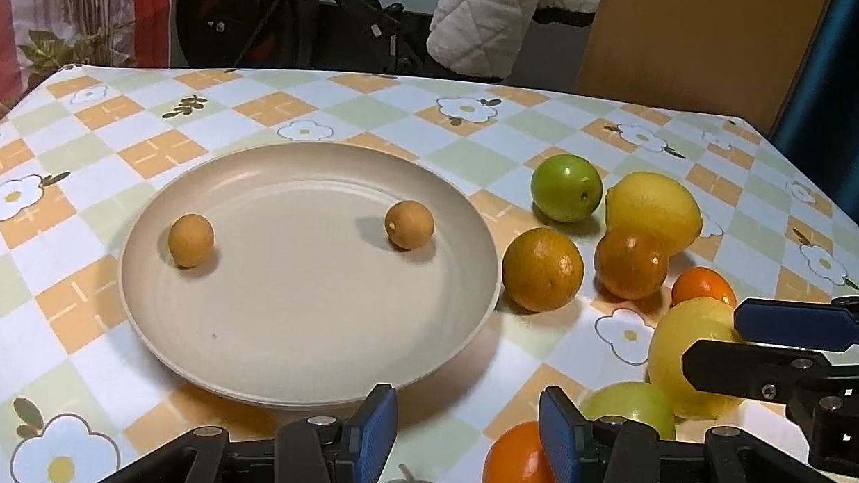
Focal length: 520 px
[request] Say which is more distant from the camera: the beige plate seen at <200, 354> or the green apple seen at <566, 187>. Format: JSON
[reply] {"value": "green apple"}
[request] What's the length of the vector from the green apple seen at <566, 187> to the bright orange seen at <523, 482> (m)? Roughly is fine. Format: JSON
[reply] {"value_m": 0.21}
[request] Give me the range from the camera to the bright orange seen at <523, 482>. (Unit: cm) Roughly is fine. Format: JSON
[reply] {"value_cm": 18}
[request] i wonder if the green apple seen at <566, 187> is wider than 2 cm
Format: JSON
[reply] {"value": true}
